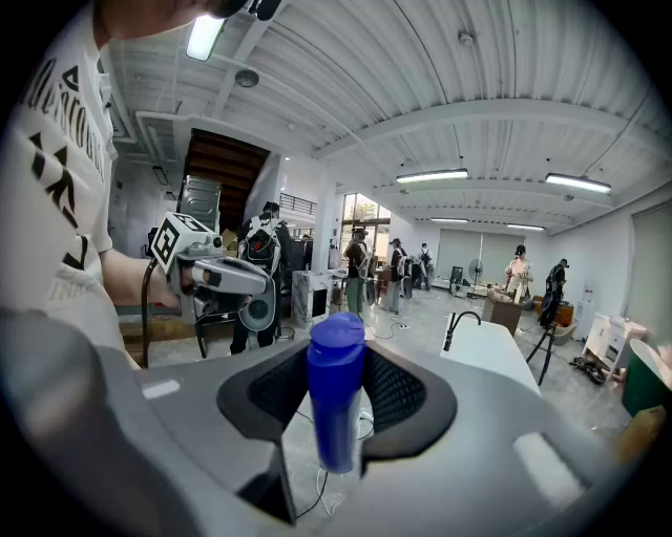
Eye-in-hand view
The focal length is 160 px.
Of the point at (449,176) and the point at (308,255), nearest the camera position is the point at (449,176).
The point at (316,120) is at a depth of 1.68 metres.
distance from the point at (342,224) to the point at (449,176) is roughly 4.56 metres
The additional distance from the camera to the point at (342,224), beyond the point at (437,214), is 1.42 metres.
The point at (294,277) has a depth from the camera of 2.48 metres.
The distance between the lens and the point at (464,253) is 5.17 metres.
